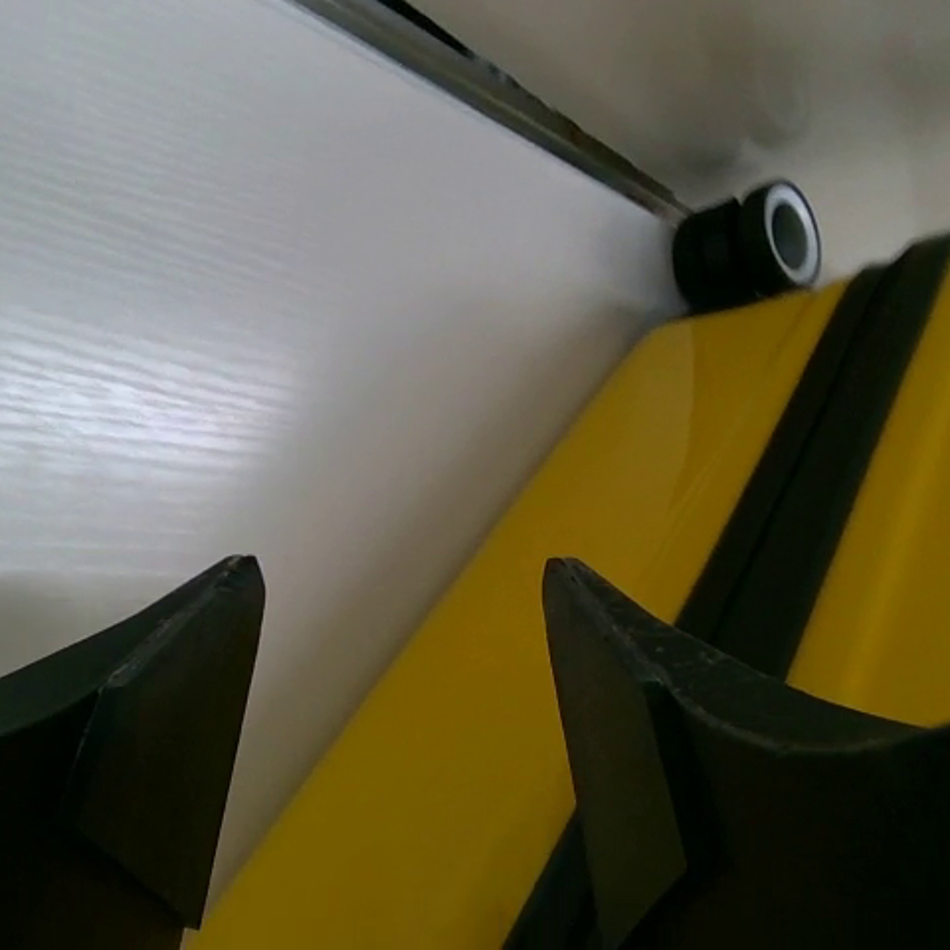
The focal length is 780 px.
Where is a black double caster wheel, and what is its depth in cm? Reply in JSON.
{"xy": [743, 252], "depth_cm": 35.4}
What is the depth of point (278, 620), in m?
0.231
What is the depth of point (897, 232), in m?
0.428
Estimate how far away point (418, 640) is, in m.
0.262
